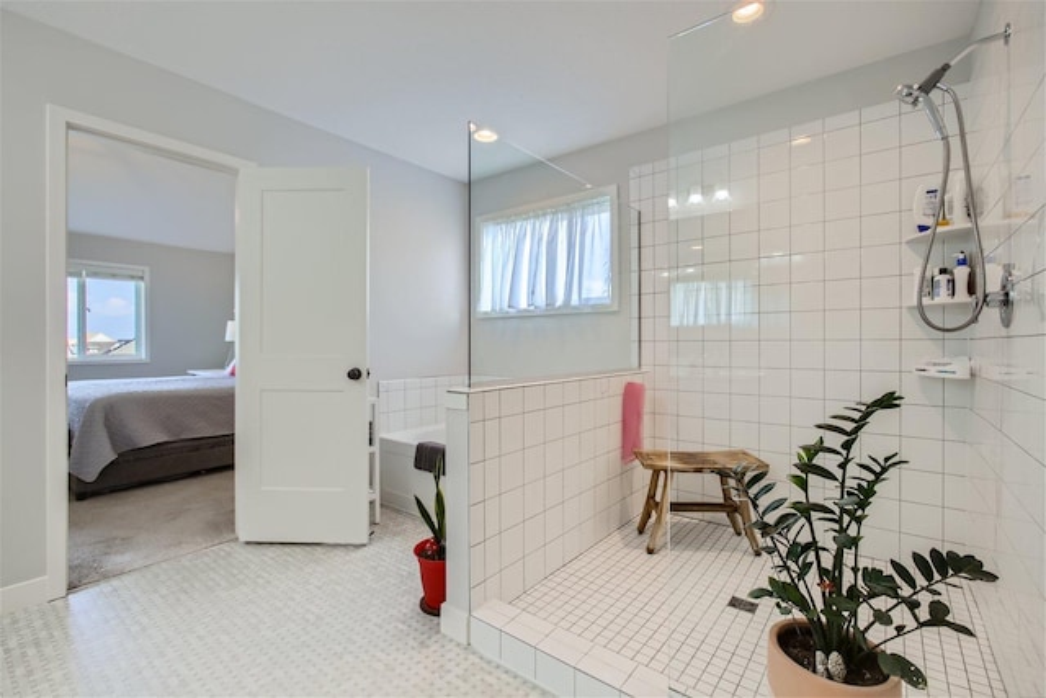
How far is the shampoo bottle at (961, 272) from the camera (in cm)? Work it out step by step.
Endpoints: (961, 250), (961, 300)
Real size ~ 18.4 cm
Size in the image = 300 - 250 = 50 px
Focal length ~ 490 px
Distance = focal length * real size / size in the image = 490 * 18.4 / 50 = 180.3 cm
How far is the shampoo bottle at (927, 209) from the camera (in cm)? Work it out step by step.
Endpoints: (927, 185), (921, 233)
Real size ~ 19.2 cm
Size in the image = sqrt((927 - 921)**2 + (233 - 185)**2) = 48 px
Distance = focal length * real size / size in the image = 490 * 19.2 / 48 = 196.0 cm
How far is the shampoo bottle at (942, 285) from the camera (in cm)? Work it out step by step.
Endpoints: (943, 267), (943, 299)
Real size ~ 12.4 cm
Size in the image = 299 - 267 = 32 px
Distance = focal length * real size / size in the image = 490 * 12.4 / 32 = 189.9 cm
